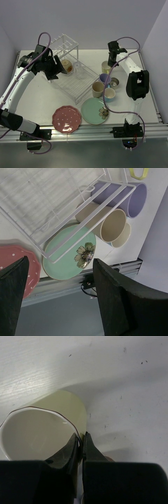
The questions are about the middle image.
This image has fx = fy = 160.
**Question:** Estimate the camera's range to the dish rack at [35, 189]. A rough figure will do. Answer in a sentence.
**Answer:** The estimated depth of the dish rack at [35, 189] from the camera is 37 centimeters.

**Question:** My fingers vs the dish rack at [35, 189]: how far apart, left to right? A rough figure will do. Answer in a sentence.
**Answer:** The lateral offset of the dish rack at [35, 189] from the gripper fingertips is 7 centimeters left.

